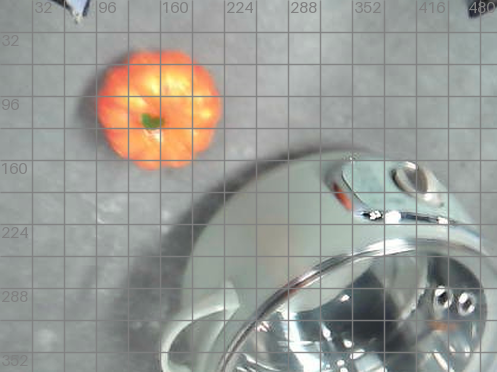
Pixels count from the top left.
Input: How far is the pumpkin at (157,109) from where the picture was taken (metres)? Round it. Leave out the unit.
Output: 0.35
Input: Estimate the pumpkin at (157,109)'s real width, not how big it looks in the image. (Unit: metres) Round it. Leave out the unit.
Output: 0.08
